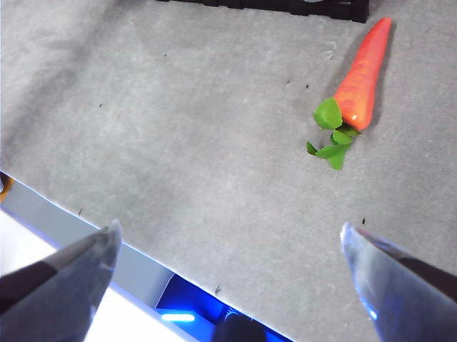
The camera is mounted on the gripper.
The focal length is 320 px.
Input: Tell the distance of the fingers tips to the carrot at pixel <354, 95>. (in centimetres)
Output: The straight-line distance between the gripper tips and the carrot at pixel <354, 95> is 24.0 cm.
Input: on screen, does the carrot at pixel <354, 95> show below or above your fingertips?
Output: The carrot at pixel <354, 95> appears above the fingertips in the picture.
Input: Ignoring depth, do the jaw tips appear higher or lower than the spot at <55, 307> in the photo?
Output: The jaw tips are higher in the photo.
